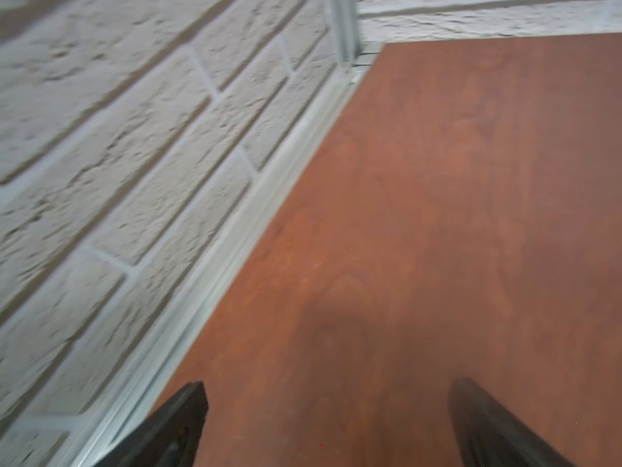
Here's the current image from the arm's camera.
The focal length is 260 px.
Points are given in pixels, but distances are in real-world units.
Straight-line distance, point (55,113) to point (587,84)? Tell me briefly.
That's roughly 433 mm.
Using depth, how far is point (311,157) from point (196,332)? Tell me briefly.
Around 221 mm, point to point.
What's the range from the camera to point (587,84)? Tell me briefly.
About 236 mm.
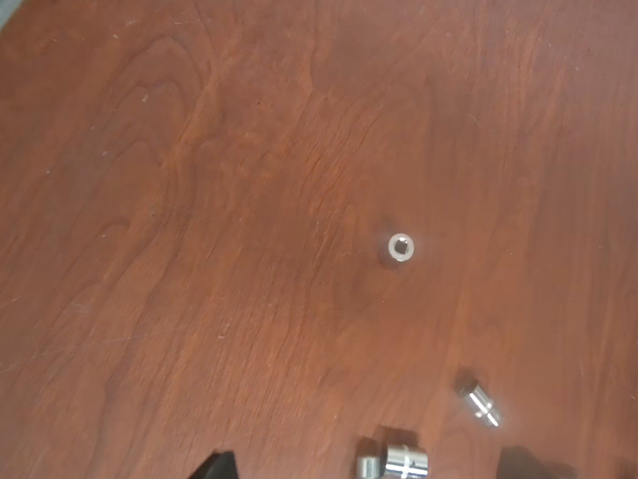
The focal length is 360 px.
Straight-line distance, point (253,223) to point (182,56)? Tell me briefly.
That's roughly 121 mm.
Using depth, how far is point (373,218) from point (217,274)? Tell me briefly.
Around 106 mm, point to point.
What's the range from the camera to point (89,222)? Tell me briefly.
About 238 mm.
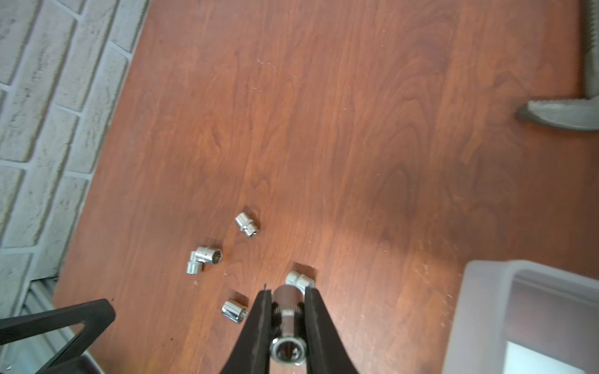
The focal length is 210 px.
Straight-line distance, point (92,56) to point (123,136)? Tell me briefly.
That's roughly 197 mm.
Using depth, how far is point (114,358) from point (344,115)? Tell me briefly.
Around 434 mm, point to point.
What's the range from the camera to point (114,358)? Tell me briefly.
About 297 mm.
